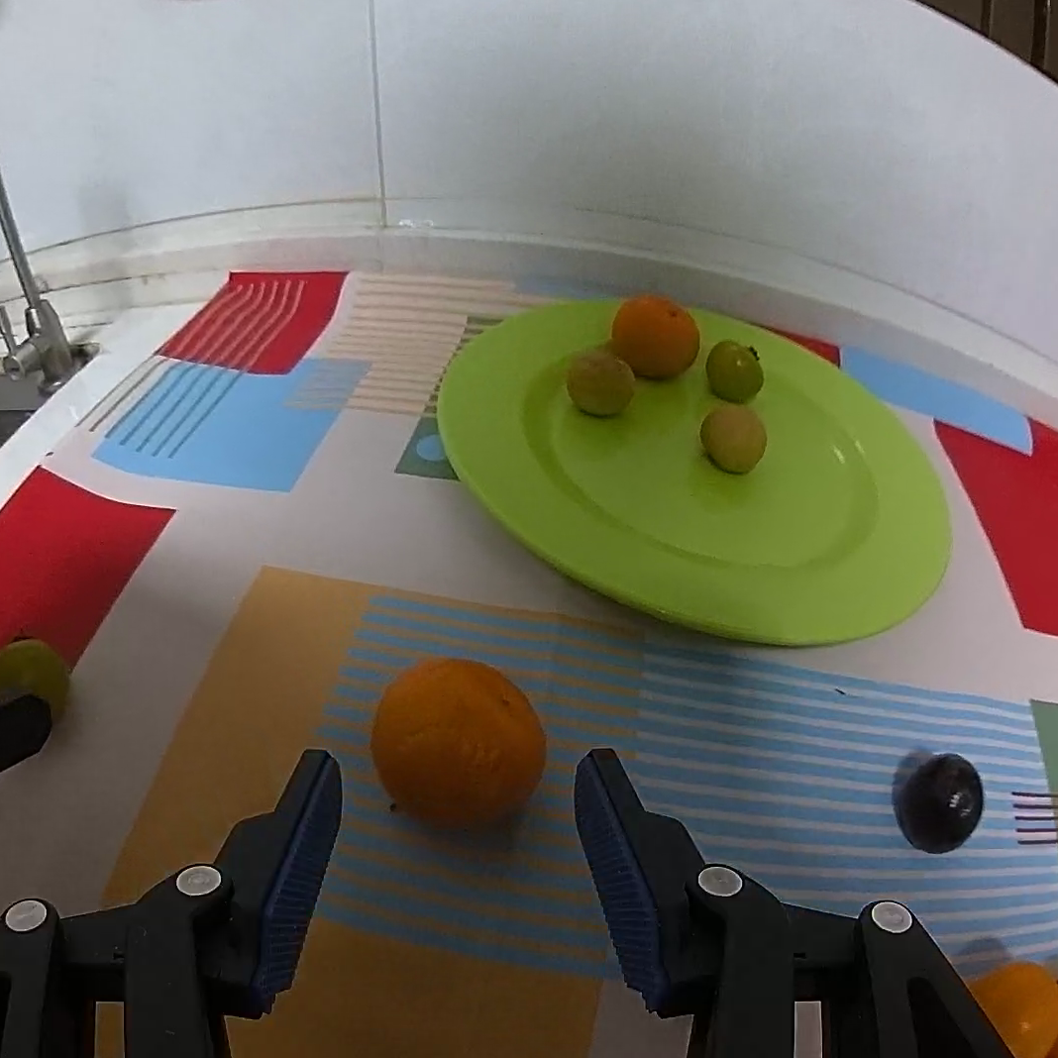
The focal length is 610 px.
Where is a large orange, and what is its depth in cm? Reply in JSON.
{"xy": [457, 738], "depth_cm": 12.4}
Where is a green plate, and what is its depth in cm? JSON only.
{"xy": [794, 512], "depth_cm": 20.7}
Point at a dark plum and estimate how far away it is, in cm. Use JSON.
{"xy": [936, 799], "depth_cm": 12.0}
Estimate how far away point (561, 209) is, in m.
0.29
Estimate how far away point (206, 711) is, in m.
0.16
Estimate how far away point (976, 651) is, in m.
0.17
